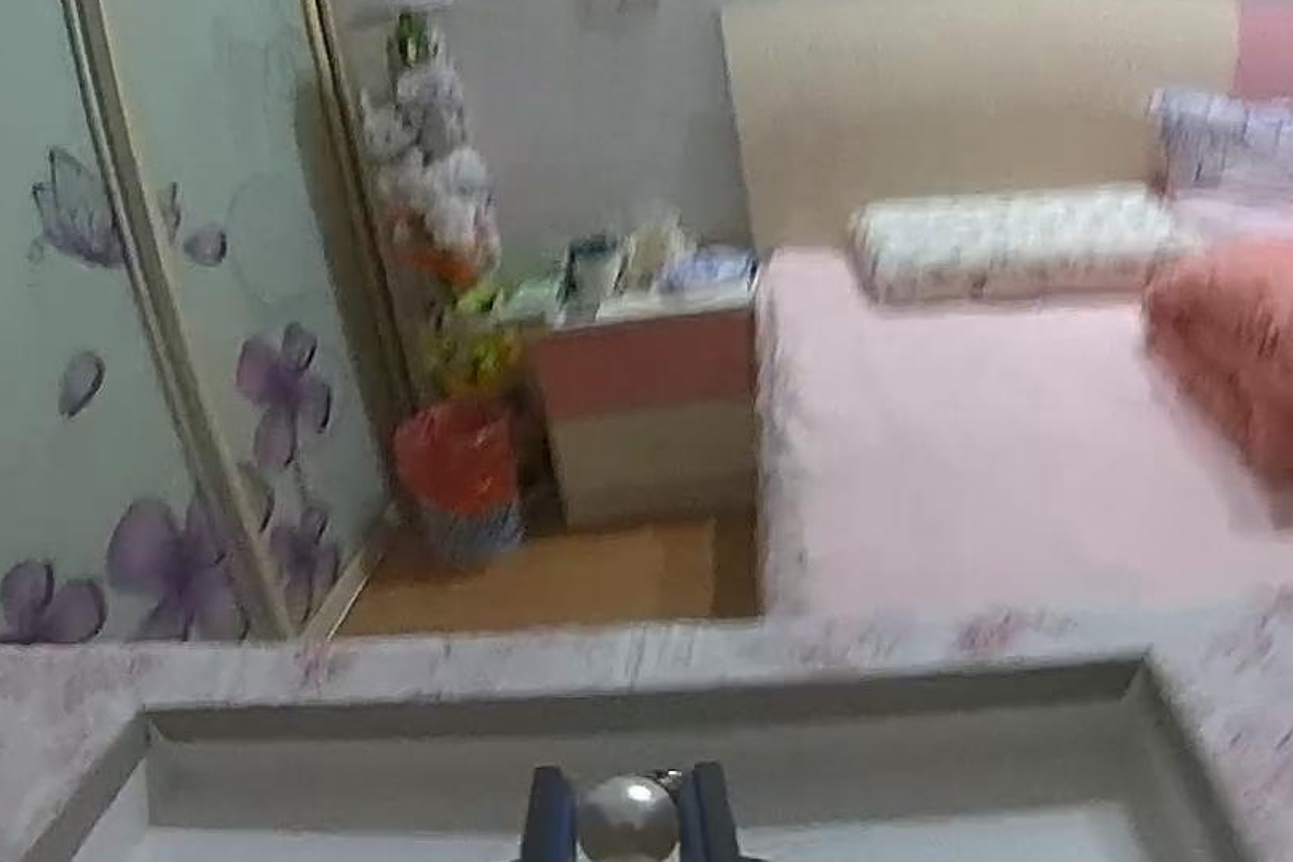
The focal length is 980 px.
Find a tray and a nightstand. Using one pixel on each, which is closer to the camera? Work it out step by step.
Tray: pixel (1033, 832), depth ~ 24.0 cm
Nightstand: pixel (644, 385), depth ~ 192.0 cm
Compare the depths: 24.0 < 192.0
Closer: tray
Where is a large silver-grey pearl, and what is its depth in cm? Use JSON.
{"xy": [626, 818], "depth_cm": 11.7}
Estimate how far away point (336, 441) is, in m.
1.974
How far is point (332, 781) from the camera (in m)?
0.295
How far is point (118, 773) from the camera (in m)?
0.290
